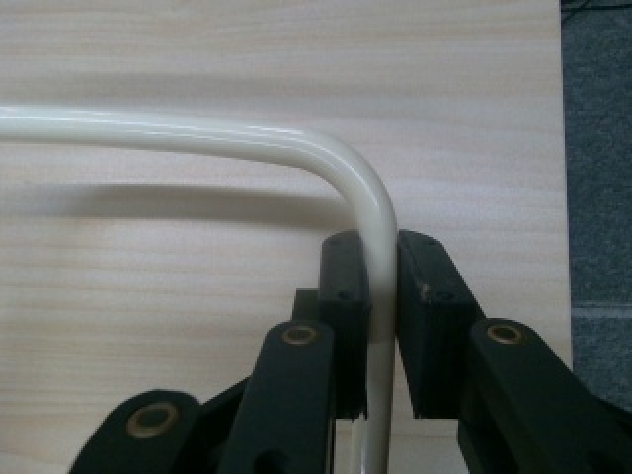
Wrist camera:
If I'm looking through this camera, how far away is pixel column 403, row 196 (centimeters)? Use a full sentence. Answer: The camera is separated from pixel column 403, row 196 by 15.4 centimeters.
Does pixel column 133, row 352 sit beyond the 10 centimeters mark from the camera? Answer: Yes.
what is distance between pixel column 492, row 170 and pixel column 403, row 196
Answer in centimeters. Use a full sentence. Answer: In the real scene, pixel column 492, row 170 and pixel column 403, row 196 are separated by 3.3 centimeters, point to point.
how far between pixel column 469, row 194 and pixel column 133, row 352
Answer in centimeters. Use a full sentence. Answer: Taking depth into account, pixel column 469, row 194 and pixel column 133, row 352 are 13.5 centimeters apart.
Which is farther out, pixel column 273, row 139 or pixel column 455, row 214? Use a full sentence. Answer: Of pixel column 273, row 139 and pixel column 455, row 214, the one with the larger depth is pixel column 455, row 214.
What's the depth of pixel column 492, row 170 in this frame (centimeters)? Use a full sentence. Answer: The distance between the lens and pixel column 492, row 170 is 15.1 centimeters.
